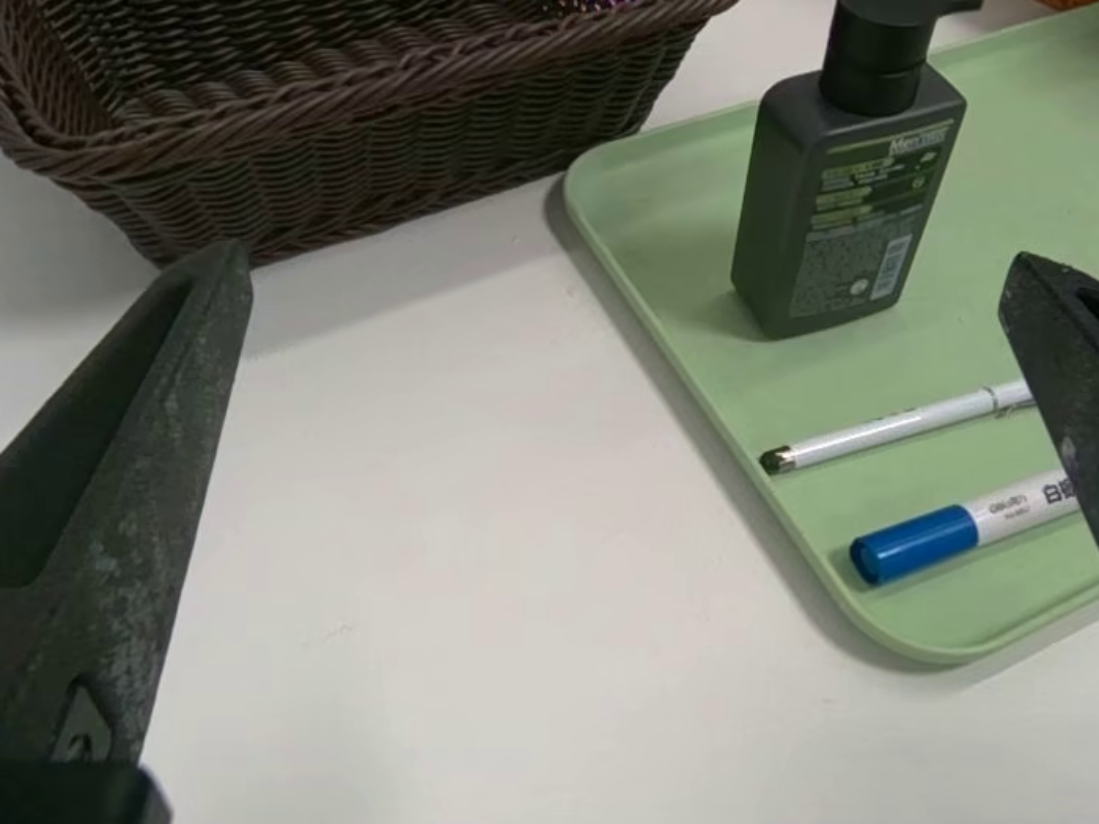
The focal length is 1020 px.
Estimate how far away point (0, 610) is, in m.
0.070
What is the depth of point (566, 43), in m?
0.373
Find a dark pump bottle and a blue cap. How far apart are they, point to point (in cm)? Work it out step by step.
Dark pump bottle: pixel (859, 120), depth: about 32.8 cm
Blue cap: pixel (922, 541), depth: about 32.0 cm
Gap across the image: about 13.6 cm
Depth gap = 32.8 - 32.0 = 0.8 cm
Distance = sqrt(gap across the image^2 + depth gap^2) = sqrt(13.6^2 + 0.8^2) = 13.6 cm
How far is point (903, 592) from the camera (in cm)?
32.4
